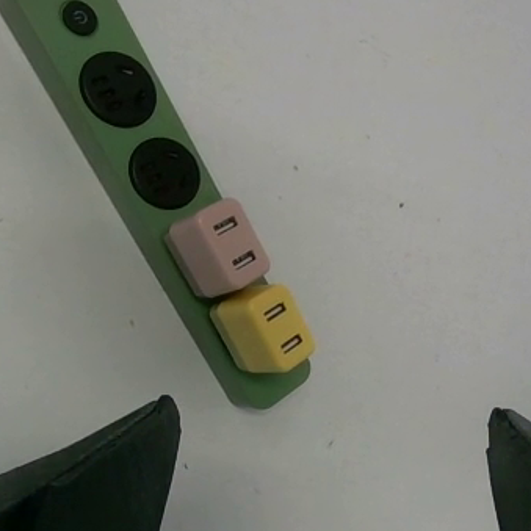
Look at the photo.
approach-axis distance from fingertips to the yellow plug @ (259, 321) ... 11 cm.
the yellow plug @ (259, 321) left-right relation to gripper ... Left.
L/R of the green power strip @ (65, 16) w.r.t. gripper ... Left.
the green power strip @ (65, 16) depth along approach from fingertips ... 22 cm.
